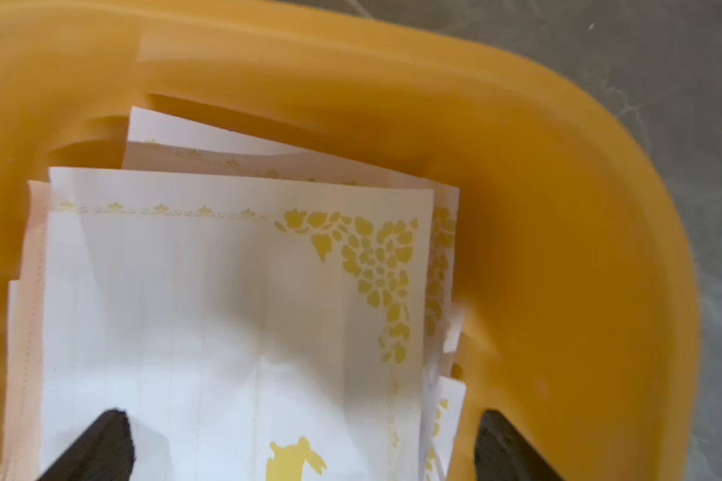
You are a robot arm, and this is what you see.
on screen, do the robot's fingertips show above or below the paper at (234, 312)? below
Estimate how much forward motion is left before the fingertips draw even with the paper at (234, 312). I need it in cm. about 2.6 cm
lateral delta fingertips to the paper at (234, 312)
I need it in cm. left 1.5 cm
